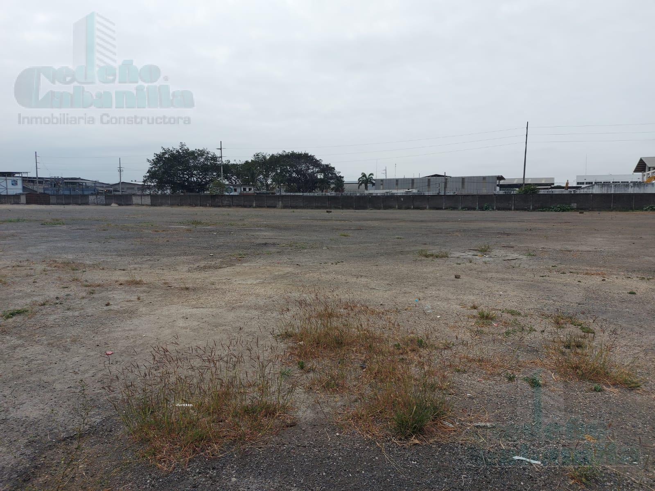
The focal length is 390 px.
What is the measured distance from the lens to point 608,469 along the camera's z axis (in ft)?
7.89

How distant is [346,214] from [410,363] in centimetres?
3303

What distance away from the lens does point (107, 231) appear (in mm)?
17250

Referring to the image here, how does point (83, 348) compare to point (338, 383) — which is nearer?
point (338, 383)

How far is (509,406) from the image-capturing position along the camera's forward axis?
123 inches

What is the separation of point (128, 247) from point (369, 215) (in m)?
25.6

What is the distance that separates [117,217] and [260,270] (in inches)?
918

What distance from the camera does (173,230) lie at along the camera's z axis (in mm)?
17906

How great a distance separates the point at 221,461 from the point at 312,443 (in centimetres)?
60

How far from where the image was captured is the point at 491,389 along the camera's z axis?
3396 millimetres

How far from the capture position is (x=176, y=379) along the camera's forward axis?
3.37m

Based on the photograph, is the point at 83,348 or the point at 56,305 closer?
the point at 83,348

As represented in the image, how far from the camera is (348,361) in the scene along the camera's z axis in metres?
3.93

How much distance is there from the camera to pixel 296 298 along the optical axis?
6289mm

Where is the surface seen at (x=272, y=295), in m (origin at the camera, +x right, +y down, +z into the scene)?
(-0.92, 0.82, 6.51)

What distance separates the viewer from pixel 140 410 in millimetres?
2873

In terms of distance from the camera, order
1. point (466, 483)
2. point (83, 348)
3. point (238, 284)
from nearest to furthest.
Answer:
point (466, 483), point (83, 348), point (238, 284)

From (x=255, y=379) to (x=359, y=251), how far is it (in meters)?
8.53

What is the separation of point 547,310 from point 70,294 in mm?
7394

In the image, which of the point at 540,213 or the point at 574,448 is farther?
the point at 540,213

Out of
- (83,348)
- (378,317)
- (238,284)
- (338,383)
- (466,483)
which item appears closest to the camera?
(466,483)

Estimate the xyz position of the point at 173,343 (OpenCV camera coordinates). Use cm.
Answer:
(-170, 109, 435)

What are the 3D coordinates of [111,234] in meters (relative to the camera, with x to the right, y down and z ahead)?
(-8.90, -0.46, 16.19)
